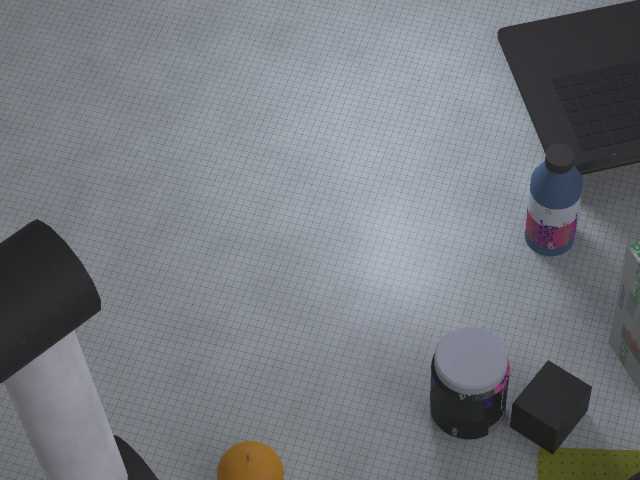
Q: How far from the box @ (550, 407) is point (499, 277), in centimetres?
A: 20 centimetres
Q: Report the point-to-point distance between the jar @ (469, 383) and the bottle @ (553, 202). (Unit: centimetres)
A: 24 centimetres
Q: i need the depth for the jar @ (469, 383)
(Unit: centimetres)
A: 161 centimetres
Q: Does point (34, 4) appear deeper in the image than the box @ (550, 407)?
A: yes
